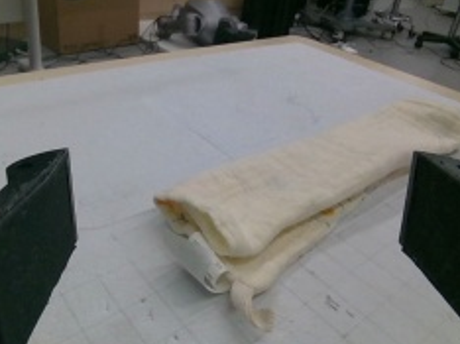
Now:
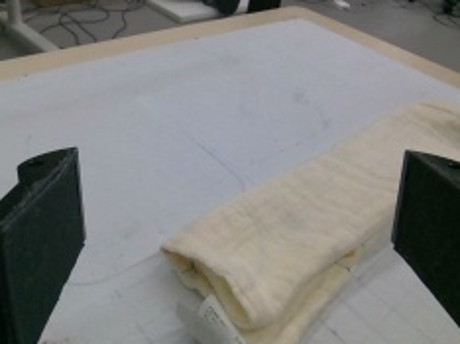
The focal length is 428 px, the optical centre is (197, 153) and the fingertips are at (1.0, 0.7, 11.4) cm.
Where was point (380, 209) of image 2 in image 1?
[358, 174]
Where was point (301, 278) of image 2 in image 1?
[280, 221]
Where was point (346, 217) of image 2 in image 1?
[326, 180]
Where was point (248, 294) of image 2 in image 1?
[229, 227]
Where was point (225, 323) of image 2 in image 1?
[207, 252]
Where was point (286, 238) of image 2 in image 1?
[269, 196]
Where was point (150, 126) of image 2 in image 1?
[151, 118]
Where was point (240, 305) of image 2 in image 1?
[221, 235]
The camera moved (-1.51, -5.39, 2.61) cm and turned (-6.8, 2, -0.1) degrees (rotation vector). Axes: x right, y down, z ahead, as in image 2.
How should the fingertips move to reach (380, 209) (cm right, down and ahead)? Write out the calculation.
Match in image 1: (358, 174)
Lens distortion: small
With the camera's turn undone = (358, 174) rotated by (6.8, -2, 0.1) degrees = (341, 123)
Disparity in y = 123 − 209 = -86 px
Pixels from centre = 123 − 153 = -30 px
Depth = (focal length × move down − pixels from centre × move ahead) / disparity = (428 × (-5.39) − (-30) × 2.61) / (-86) = (-2306.92 − (-78.3)) / (-86) = -2228.62 / (-86) = 25.9 cm
Right of the camera = (x − centre x) × depth / focal length = (380 − 197) × 25.9 / 428 = 11.1 cm
Down from the camera = (y − centre y) × depth / focal length = (209 − 153) × 25.9 / 428 = 3.4 cm
Offset = (right, down, depth) − fingertips = (11.1, 3.4, 25.9) − (1.0, 0.7, 11.4) = (10.1, 2.7, 14.5) cm
Between the fingers? no
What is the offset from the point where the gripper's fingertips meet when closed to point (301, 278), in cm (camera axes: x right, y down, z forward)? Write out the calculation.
Match in image 1: (280, 221)
Lens distortion: small
With the camera's turn undone = (280, 221) rotated by (6.8, -2, 0.1) degrees = (264, 170)
Disparity in y = 170 − 278 = -108 px
Pixels from centre = 170 − 153 = 17 px
Depth = (focal length × move down − pixels from centre × move ahead) / disparity = (428 × (-5.39) − 17 × 2.61) / (-108) = (-2306.92 − 44.37) / (-108) = -2351.29 / (-108) = 21.8 cm
Right of the camera = (x − centre x) × depth / focal length = (301 − 197) × 21.8 / 428 = 5.3 cm
Down from the camera = (y − centre y) × depth / focal length = (278 − 153) × 21.8 / 428 = 6.4 cm
Offset = (right, down, depth) − fingertips = (5.3, 6.4, 21.8) − (1.0, 0.7, 11.4) = (4.3, 5.7, 10.4) cm
Between the fingers? no
